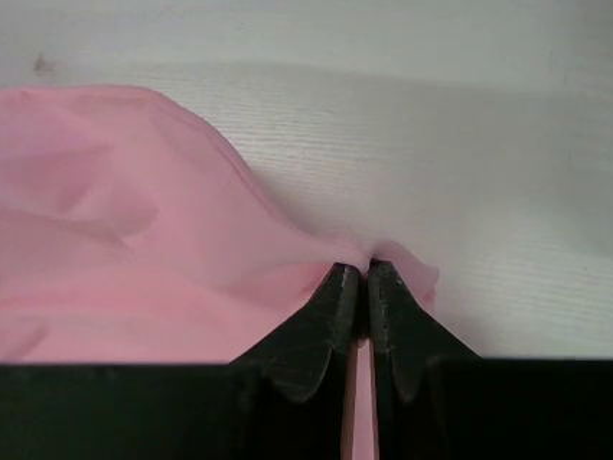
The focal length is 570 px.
Q: I'd like to know which is nearer the camera: point (261, 7) or point (362, 286). Answer in a sentence.
A: Point (362, 286) is the nearer one.
Q: Tell me the distance between the camera and point (404, 175). Tell me briefly.
A: About 0.346 m.
Q: Report the point-to-point distance between point (385, 32) and point (362, 286). Tell me briefly.
A: ~0.272 m
Q: So how far away from us is point (385, 32) in this picture? Answer in a sentence.
A: I'd say 0.356 m.
Q: How far does the camera sit from point (499, 287)? Tell me briefly.
A: Roughly 0.329 m from the viewpoint.
